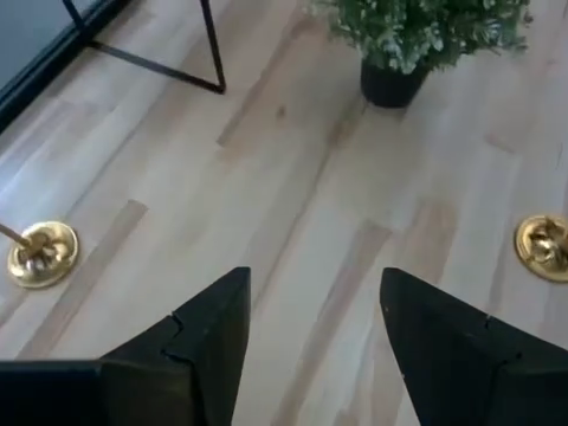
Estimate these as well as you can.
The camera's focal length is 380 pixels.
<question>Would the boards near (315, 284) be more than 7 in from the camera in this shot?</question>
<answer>yep</answer>
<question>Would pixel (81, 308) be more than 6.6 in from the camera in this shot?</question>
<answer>yep</answer>
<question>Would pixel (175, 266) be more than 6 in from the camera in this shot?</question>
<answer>yep</answer>
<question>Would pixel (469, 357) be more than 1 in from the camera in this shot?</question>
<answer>yep</answer>
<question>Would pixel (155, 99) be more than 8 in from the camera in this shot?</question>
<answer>yep</answer>
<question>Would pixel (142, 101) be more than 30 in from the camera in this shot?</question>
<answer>nope</answer>
